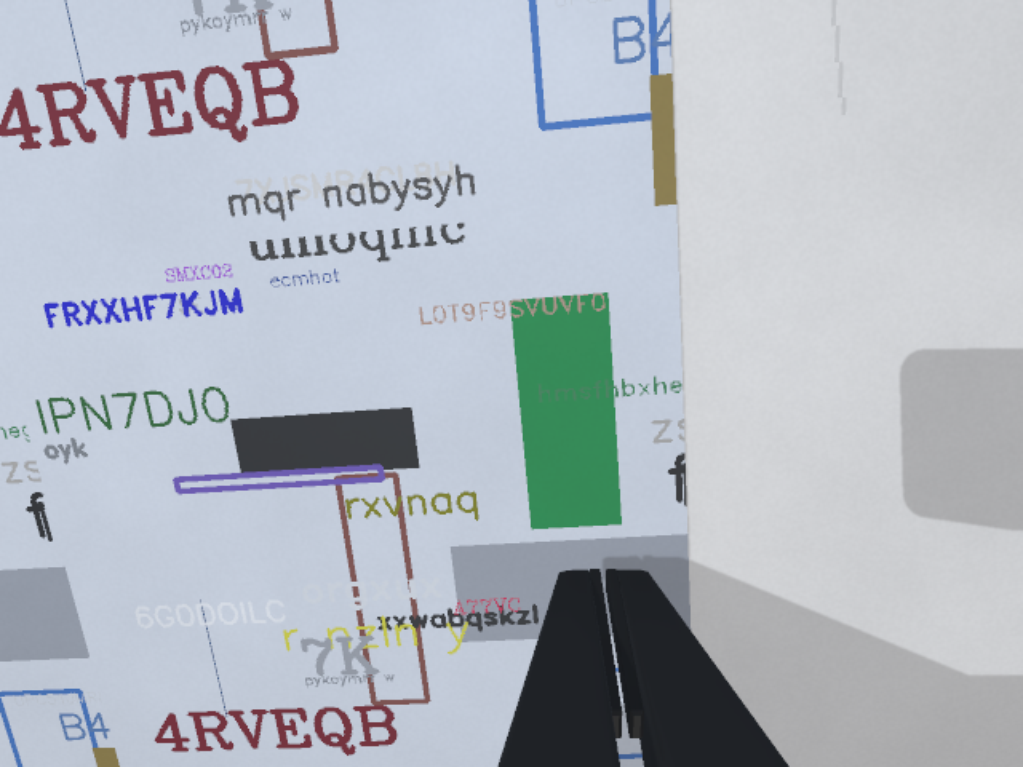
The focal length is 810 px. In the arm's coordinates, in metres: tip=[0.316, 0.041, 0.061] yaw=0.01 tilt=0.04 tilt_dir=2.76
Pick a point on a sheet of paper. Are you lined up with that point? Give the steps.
Sheet of paper: at (325, 368)
Going straight down, the gripper lands at: (598, 532)
Offset right in the picture ≈ -0.046 m
Offset up in the picture ≈ 0.030 m
Picture right, in the arm's axes = (cos(yaw), sin(yaw)) = (cos(0.01), sin(0.01)) = (1.000, 0.010)
Picture up, in the arm's axes = (-sin(yaw), cos(yaw)) = (-0.010, 1.000)
Move = offset right × picture right + offset up × picture up = -0.046 × (1.000, 0.010) + 0.030 × (-0.010, 1.000) = (-0.046, 0.030) m
Target = tip + move = (0.316, 0.041) + (-0.046, 0.030) = (0.270, 0.071) m
Length of the move = √((-0.046)² + 0.030²) = 0.055 m
Lined up (within 0.02 m)? 0.055 ≥ 0.02, so no
